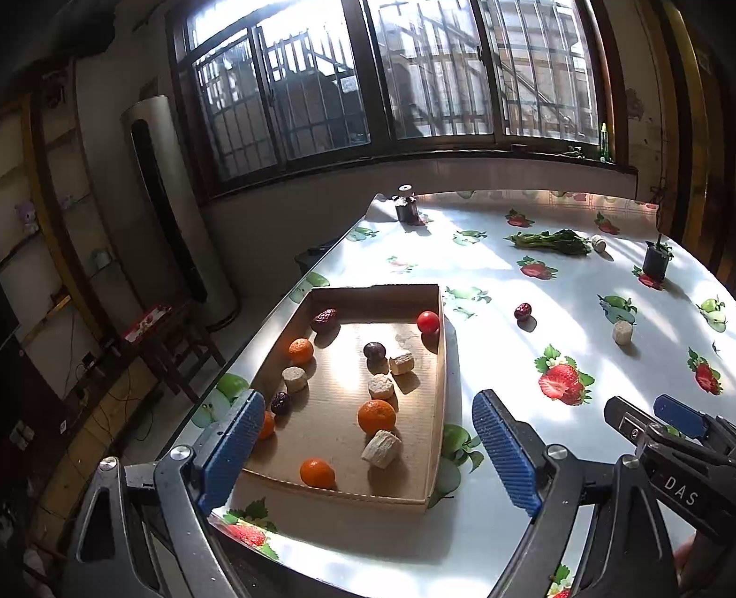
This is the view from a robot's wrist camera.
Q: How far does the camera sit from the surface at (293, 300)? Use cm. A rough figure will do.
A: ~47 centimeters
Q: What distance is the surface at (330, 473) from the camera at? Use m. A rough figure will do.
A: ~0.21 meters
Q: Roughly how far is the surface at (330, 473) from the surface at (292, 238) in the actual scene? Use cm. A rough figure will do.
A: ~168 centimeters
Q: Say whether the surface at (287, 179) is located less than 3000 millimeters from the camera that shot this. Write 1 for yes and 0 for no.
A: 1
